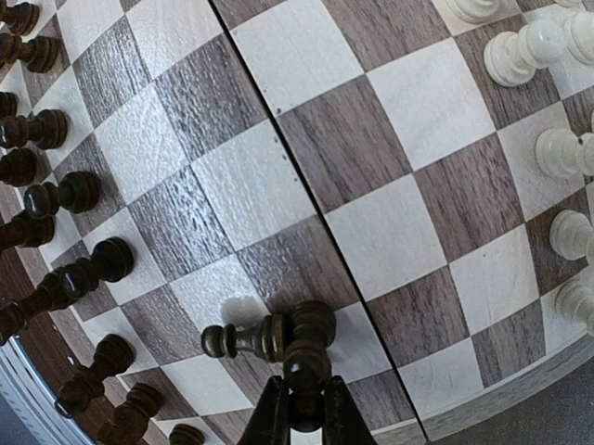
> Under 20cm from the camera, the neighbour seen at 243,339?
yes
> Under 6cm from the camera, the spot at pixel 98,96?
no
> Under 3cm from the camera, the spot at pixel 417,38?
no
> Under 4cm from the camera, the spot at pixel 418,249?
no
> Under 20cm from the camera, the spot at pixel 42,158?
yes
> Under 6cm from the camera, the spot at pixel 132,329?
no
